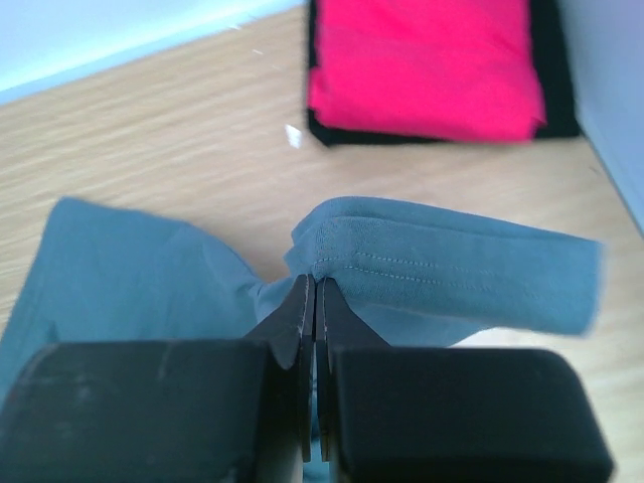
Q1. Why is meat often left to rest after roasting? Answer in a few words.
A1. To keep it juicy

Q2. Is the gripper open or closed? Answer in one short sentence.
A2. The gripper is closed.

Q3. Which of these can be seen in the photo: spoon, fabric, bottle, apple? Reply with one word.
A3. Fabric

Q4. distance camera the shirt at pixel [453, 272]
Reply in plain English.
A4. That's 0.159 m.

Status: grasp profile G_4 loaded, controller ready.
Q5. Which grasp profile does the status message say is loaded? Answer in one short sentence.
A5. The loaded grasp profile is G_4.

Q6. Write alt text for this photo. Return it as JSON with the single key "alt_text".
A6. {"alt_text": "Two dark gripper fingers pinch a blue cloth above a wood-grain surface, with a folded pinkish-red cloth on something black behind it."}

Q7. At what distance from the camera does point [66, 146] appear? Reply in plain English.
A7. Maybe 0.497 m.

